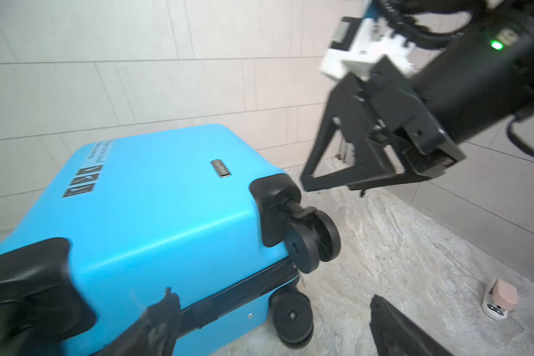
Query: Which direction, left or right, aligns the end effector with the luggage at pixel (147, 216)?
Result: left
